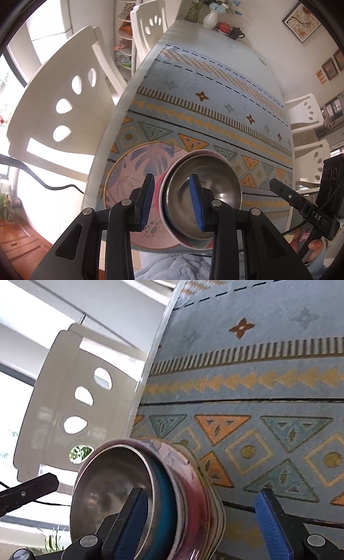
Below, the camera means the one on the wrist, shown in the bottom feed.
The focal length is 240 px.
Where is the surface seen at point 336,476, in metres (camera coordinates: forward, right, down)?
(0.188, 0.157, 0.053)

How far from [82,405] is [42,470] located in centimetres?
15.9

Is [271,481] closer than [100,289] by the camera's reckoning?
Yes

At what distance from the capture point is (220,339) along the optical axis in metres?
0.356

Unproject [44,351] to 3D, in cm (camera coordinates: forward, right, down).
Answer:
(116.9, -71.3, -37.8)

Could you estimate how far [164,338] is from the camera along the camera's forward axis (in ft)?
1.496

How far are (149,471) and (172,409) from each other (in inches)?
7.91

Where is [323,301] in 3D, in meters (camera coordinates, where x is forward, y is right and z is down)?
(0.254, 0.202, -0.167)

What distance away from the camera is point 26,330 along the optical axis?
3.272 ft

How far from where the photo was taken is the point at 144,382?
44.8 cm

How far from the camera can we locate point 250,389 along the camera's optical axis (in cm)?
29.0

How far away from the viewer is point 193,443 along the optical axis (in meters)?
0.320

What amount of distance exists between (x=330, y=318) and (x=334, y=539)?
26.1cm

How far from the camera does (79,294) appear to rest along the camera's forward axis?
0.865 m

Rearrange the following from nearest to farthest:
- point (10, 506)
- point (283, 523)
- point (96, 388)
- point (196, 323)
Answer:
point (283, 523), point (10, 506), point (196, 323), point (96, 388)

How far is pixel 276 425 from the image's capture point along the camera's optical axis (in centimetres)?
25.1

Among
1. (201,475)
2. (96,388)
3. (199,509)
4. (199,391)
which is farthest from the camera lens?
(96,388)

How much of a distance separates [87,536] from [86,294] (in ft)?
3.444

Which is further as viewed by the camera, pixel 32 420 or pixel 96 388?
pixel 96 388

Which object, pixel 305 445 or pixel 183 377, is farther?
pixel 183 377

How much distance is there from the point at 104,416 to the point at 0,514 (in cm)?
37.3

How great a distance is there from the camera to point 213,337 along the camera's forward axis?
1.203 feet

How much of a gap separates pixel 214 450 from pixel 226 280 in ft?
1.085
